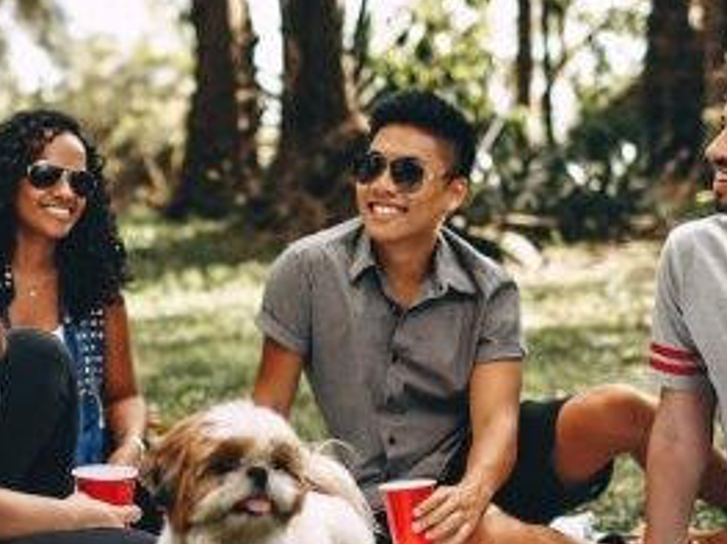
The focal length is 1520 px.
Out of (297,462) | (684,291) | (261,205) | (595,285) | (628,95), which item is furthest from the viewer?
(628,95)

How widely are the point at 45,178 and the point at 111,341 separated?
0.64 m

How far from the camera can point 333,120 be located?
52.0 feet

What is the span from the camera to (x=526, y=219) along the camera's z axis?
1630cm

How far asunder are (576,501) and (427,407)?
23.5 inches

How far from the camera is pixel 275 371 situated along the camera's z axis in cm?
477

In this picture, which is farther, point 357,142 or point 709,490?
point 357,142

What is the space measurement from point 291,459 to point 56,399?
96 cm

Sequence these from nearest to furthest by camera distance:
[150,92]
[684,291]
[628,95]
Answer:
1. [684,291]
2. [628,95]
3. [150,92]

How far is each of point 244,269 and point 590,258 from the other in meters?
3.53

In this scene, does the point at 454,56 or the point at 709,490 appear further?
the point at 454,56

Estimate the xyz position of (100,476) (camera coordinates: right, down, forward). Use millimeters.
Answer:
(-695, 541, 3995)

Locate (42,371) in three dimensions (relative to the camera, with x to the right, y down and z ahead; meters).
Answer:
(-0.82, 0.25, 3.86)

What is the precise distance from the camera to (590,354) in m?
10.5

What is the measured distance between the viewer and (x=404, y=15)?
1791 centimetres

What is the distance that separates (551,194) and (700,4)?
11.4ft

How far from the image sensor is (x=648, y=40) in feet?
61.0

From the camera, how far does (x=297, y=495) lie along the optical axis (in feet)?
10.2

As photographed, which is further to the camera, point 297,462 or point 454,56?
point 454,56

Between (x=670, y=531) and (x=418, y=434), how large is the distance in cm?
84

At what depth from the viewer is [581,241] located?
54.0 ft

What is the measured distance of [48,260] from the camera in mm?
5137

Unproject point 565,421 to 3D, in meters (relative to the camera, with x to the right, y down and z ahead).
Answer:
(0.63, 0.47, 4.79)
